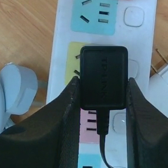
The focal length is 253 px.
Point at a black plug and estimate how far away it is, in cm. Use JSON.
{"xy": [103, 77], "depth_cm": 13.4}
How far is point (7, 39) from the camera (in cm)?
21.2
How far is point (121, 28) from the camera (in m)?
0.199
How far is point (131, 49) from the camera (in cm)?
20.0
